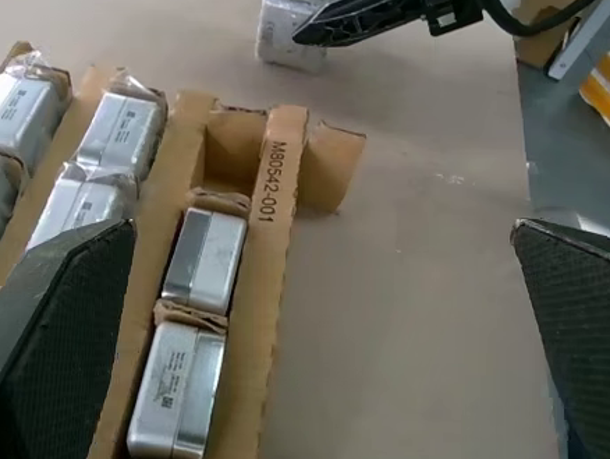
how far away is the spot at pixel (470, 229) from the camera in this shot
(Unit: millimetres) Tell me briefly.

The distance from the camera to the spot at pixel (470, 229) is 261 millimeters.

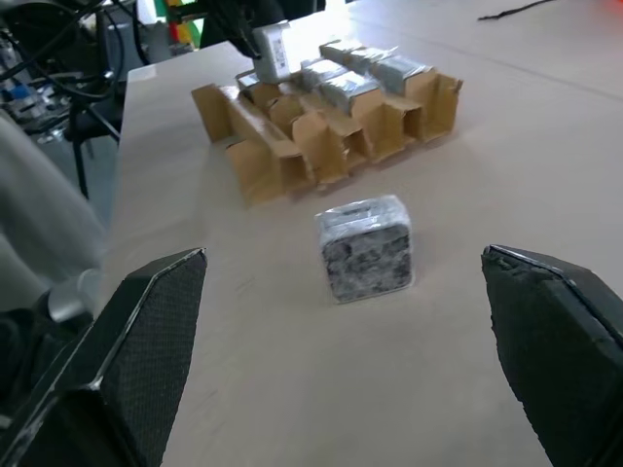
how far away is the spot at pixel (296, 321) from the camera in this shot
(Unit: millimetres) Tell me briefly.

The distance from the camera to the spot at pixel (296, 321) is 184 millimeters.

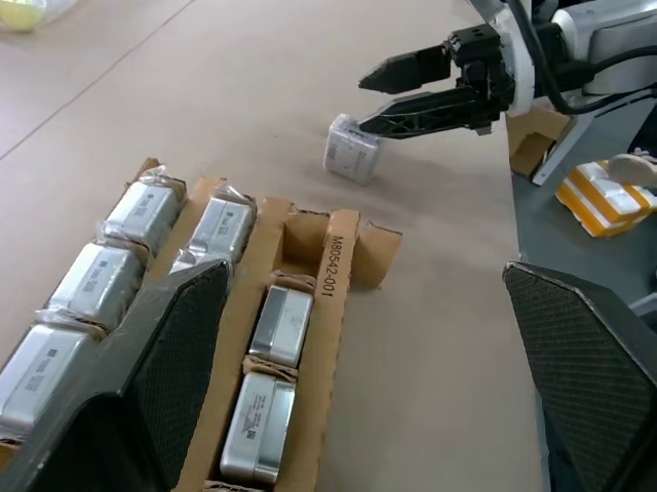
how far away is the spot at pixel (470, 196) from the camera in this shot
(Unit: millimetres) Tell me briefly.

The distance from the camera to the spot at pixel (470, 196) is 322 millimeters.

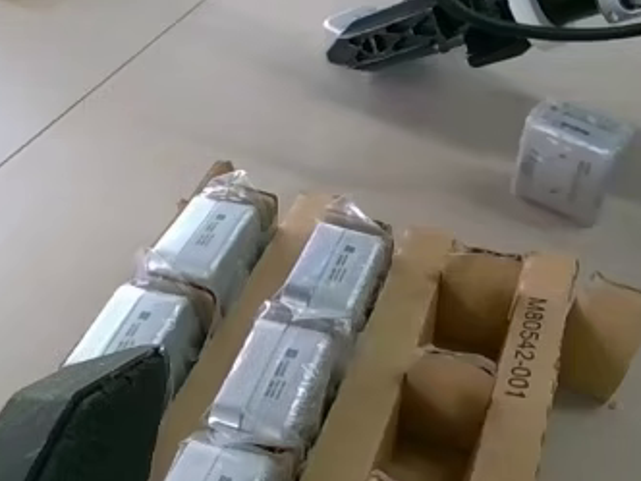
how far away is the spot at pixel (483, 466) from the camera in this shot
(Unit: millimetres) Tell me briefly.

The distance from the camera to the spot at pixel (483, 466) is 187 millimeters.

